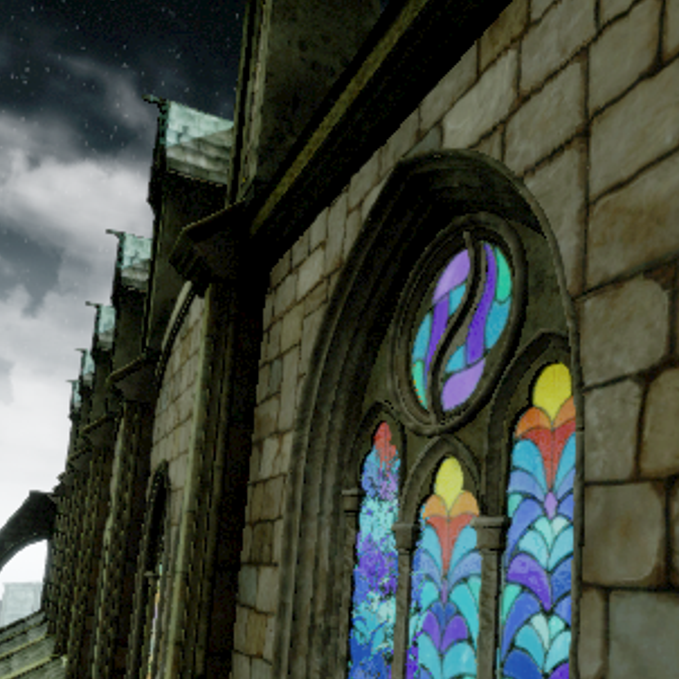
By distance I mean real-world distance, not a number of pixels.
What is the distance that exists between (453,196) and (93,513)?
14.9 metres

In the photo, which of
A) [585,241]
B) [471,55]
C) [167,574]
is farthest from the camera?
[167,574]

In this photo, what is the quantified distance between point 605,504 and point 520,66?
7.10ft

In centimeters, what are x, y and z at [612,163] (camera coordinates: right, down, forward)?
(101, -63, 281)

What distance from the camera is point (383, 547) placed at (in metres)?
5.53

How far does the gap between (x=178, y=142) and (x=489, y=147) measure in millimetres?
10769

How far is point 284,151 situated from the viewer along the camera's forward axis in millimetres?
7074

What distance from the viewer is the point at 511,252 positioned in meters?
3.92

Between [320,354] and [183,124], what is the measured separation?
31.6 ft

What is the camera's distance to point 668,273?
2.43m

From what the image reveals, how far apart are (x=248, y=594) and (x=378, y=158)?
359cm

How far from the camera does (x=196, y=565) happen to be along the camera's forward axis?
241 inches

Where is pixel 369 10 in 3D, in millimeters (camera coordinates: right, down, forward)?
(316, -3176, 7905)

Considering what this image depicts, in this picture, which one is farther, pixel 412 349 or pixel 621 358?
pixel 412 349

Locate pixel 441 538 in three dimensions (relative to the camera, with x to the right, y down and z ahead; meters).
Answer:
(0.88, 1.71, 5.92)

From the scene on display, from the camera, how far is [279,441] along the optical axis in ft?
19.2

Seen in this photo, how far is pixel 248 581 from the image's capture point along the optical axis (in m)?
5.92

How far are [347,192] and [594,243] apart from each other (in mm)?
2908

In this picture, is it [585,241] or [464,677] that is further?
[464,677]

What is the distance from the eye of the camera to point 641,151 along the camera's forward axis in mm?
2675

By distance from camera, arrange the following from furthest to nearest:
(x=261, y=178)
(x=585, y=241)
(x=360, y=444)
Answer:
(x=261, y=178) > (x=360, y=444) > (x=585, y=241)

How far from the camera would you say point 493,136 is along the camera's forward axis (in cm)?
368
